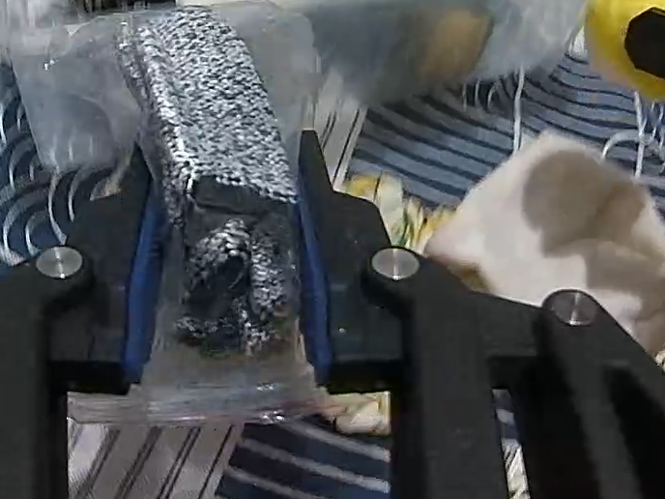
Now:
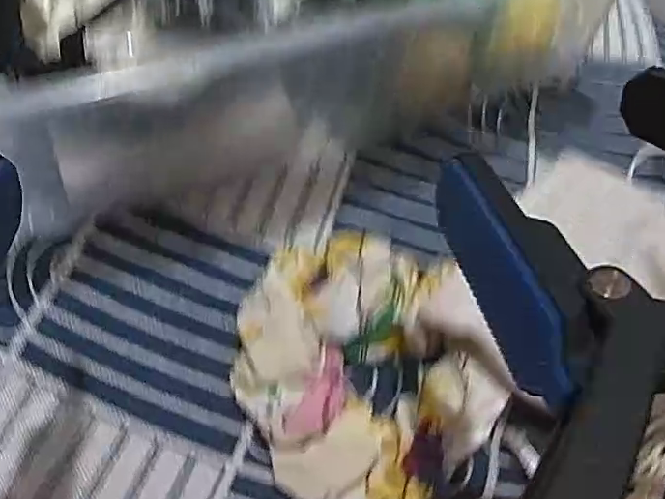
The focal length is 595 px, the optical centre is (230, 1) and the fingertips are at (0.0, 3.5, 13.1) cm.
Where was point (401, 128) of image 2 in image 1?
[405, 93]
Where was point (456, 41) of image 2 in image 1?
[472, 13]
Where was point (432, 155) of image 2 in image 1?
[432, 120]
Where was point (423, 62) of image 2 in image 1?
[442, 29]
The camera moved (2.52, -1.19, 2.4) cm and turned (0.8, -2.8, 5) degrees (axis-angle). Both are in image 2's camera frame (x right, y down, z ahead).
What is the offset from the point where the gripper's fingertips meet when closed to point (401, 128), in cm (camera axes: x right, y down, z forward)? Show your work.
In image 1: (405, 93)
Lens distortion: small
With the camera's turn undone = (405, 93) rotated by (-0.8, 2.8, -5) degrees = (445, 86)
Shift in x = 445 - 401 = 44 px
Pixels from centre = 445 - 230 = 215 px
Depth = (focal length * move right - pixels from centre * move ahead) / shift = (595 * 2.52 - 215 * 2.4) / 44 = (1499.4 - 516) / 44 = 983.4 / 44 = 22.3 cm
Right of the camera: about 6.7 cm
Down from the camera: about 5.0 cm
Offset = (right, down, depth) - fingertips = (6.7, 5.0, 22.3) - (0.0, 3.5, 13.1) = (6.7, 1.5, 9.2) cm
Between the fingers? no
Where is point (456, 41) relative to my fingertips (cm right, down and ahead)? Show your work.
In image 1: (472, 13)
Lens distortion: too large to triangulate
Estimated depth: about 18.8 cm
Right of the camera: about 7.5 cm
Down from the camera: about 1.3 cm
Offset = (right, down, depth) - fingertips = (7.5, 1.3, 18.8) - (0.0, 3.5, 13.1) = (7.5, -2.2, 5.7) cm
Between the fingers? no
